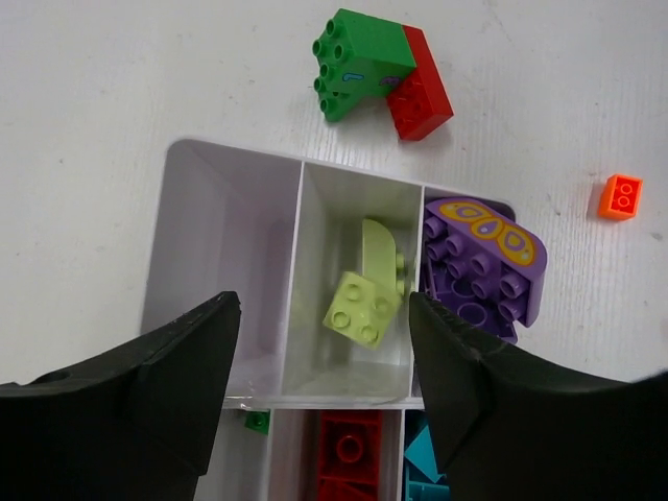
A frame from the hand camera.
**Question:** What's the distance from my viewpoint to the lime-green brick located at (361,309)? Tell me briefly.
**Answer:** Its depth is about 9.1 inches.

**Question:** is the white organiser located at (297,271) closer than 16 inches to the camera
**Answer:** Yes

**Question:** closer one? pixel (260,170) / pixel (156,180)
Tell me briefly.
**Answer:** It's pixel (260,170).

**Question:** Pixel (374,65) is how far from the camera? Tell me briefly.
**Answer:** It's about 9.2 inches away.

**Question:** The lime-green brick located at (361,309) and the white organiser located at (297,271): distance? Tell me briefly.
**Answer:** Close to 2.9 inches.

